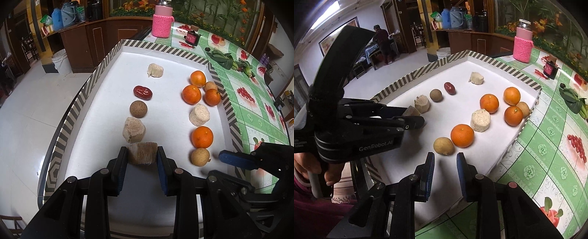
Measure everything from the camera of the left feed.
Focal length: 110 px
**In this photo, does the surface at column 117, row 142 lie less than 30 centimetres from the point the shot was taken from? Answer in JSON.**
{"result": true}

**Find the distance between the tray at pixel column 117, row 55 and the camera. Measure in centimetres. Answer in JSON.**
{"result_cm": 22.0}

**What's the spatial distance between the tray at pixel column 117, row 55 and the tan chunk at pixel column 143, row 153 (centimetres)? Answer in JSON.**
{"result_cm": 21.8}

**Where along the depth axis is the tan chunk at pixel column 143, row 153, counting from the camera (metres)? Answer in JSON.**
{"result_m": 0.104}

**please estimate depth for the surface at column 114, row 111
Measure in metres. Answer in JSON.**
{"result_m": 0.155}

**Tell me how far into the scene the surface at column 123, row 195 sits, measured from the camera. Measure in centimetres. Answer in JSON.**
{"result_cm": 10.3}

